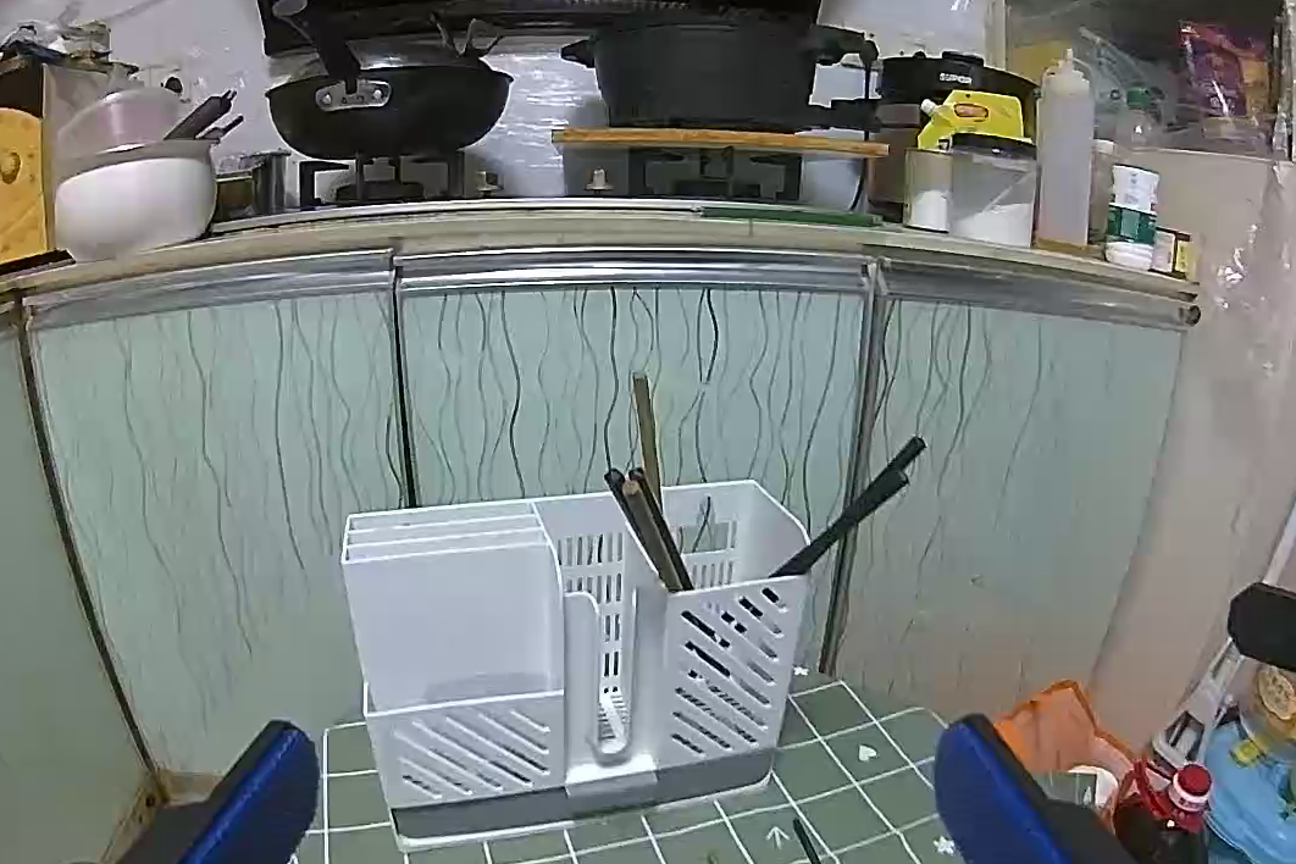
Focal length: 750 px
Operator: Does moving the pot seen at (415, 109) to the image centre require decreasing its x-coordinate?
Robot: no
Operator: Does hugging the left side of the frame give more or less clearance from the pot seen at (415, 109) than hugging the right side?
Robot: less
